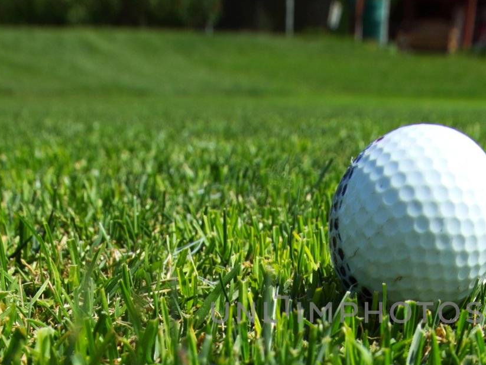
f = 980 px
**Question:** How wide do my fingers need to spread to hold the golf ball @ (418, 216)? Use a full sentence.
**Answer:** The estimated width of the golf ball @ (418, 216) is 0.043 m.

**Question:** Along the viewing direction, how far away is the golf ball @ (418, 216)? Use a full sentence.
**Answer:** As far as I can tell, the golf ball @ (418, 216) is 0.219 m from the camera.

